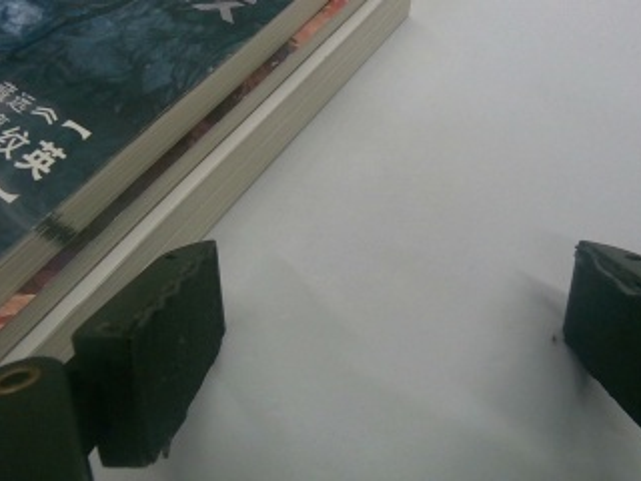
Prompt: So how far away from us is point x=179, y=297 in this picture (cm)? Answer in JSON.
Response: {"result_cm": 7.3}

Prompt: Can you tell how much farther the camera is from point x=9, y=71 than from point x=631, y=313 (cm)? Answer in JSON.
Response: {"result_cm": 3.6}

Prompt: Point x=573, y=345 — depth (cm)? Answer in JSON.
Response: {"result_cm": 9.2}

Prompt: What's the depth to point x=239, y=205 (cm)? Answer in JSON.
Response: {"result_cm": 12.0}

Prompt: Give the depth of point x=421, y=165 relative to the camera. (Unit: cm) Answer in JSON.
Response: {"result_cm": 12.2}

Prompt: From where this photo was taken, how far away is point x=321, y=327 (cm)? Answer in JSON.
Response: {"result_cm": 10.2}

